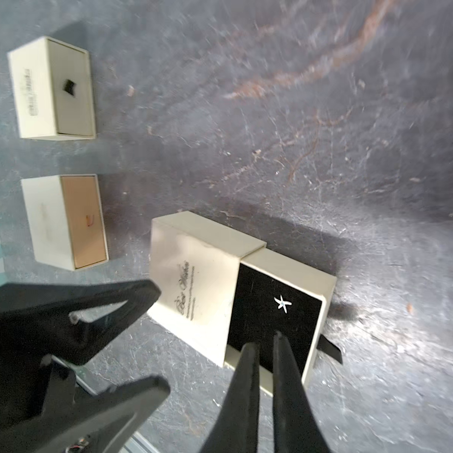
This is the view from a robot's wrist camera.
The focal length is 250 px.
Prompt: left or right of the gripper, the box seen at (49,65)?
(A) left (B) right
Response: A

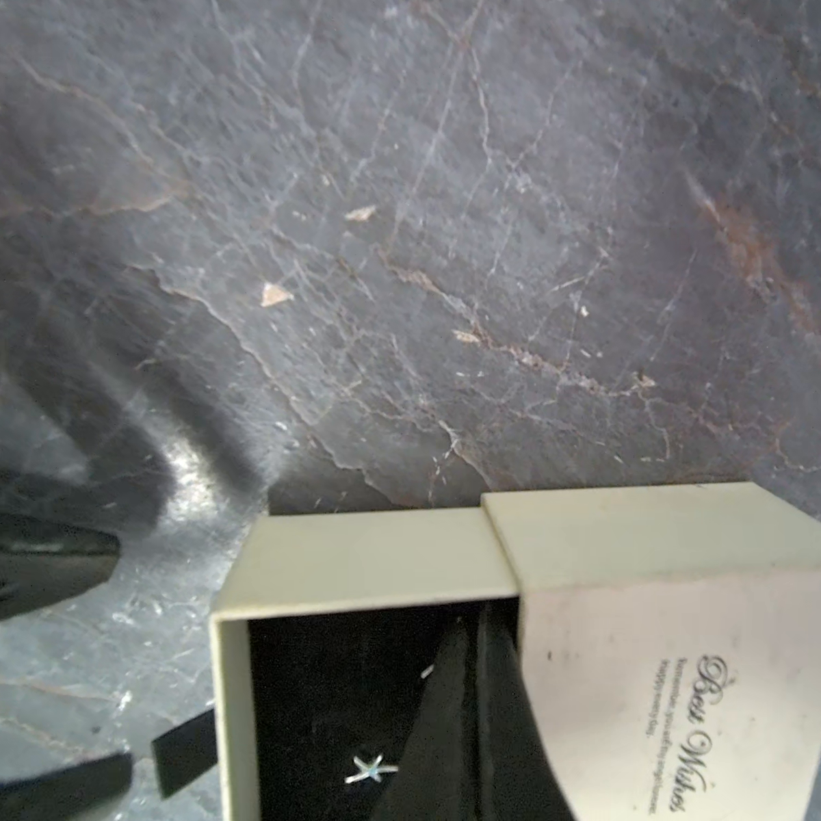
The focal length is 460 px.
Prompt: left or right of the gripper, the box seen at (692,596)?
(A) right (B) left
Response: A

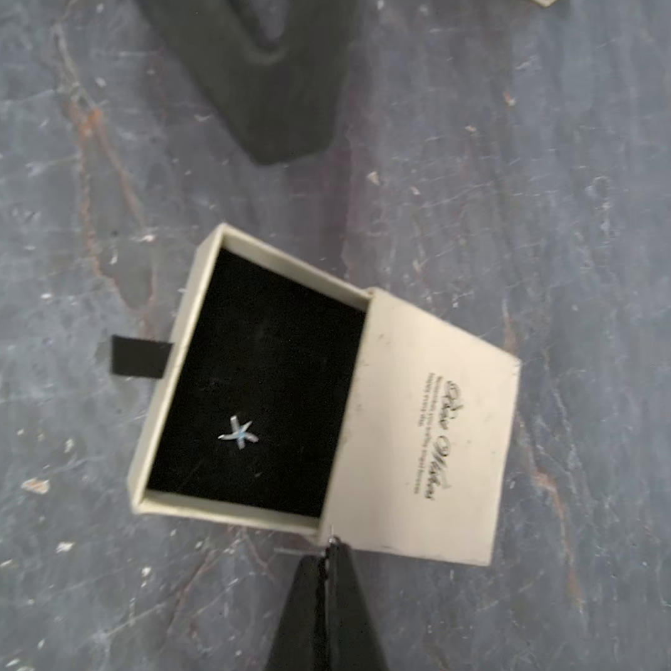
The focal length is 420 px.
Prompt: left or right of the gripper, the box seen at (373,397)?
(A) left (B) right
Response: B

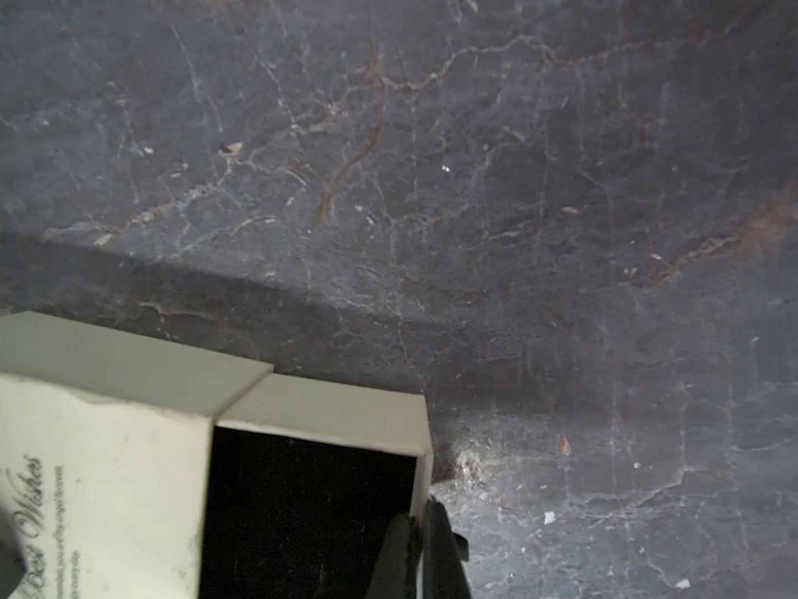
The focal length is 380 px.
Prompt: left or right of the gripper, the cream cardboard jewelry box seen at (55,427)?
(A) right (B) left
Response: B

